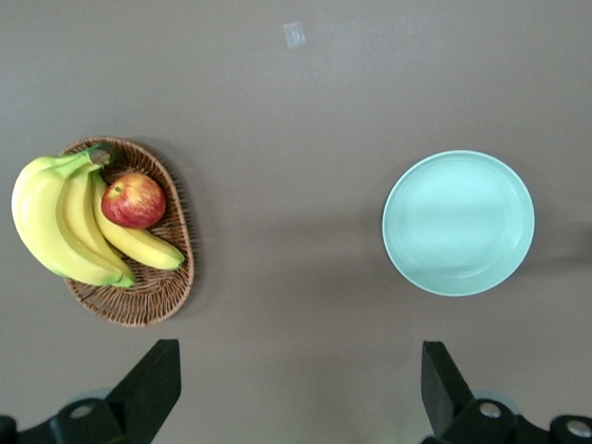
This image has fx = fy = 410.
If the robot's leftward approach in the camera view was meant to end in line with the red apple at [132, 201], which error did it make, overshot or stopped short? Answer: stopped short
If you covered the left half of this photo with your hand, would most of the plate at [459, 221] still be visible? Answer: yes
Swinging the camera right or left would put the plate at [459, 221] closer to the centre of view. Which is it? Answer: right
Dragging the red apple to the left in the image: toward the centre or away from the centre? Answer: away from the centre
